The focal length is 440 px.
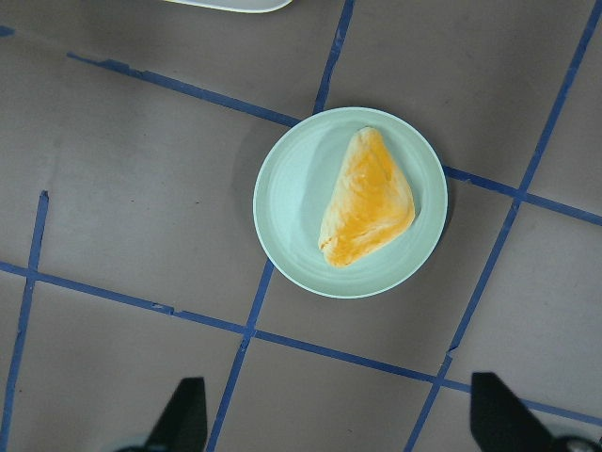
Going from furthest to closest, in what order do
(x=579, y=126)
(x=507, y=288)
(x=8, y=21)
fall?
(x=507, y=288)
(x=579, y=126)
(x=8, y=21)

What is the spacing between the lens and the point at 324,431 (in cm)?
54.1

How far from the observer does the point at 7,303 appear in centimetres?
48.3

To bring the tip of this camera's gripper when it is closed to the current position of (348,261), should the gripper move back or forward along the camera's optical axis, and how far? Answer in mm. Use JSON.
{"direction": "forward", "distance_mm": 294}

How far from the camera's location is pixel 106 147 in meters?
0.446

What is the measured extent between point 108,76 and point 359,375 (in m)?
0.426

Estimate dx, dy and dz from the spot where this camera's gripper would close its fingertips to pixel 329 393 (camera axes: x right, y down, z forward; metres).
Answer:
(0.020, 0.143, 0.367)

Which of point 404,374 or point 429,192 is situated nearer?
point 429,192

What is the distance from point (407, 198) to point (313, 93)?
0.141 m

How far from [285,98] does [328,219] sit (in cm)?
13.0

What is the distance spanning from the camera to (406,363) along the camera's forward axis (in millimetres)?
521

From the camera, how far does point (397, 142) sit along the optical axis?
44.3 centimetres

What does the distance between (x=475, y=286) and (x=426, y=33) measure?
0.914ft

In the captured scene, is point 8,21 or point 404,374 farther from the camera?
point 404,374

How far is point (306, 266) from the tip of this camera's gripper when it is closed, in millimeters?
316

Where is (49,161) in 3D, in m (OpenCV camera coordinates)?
(-0.260, -0.066, 0.447)

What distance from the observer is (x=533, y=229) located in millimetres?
486

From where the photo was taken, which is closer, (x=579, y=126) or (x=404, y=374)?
(x=579, y=126)

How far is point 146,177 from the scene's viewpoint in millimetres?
455

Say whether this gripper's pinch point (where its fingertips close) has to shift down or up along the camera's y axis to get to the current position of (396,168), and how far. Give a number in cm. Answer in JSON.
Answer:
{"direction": "up", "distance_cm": 11.5}

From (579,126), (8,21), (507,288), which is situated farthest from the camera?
(507,288)

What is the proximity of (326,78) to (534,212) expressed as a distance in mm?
270

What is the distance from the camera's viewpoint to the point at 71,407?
51.9 centimetres

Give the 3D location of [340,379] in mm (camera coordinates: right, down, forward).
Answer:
(44, 184, 523)

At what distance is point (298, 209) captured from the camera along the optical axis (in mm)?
463

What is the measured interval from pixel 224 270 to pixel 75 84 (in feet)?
0.786

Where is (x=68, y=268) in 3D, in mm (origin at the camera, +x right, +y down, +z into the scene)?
(-256, 47, 476)
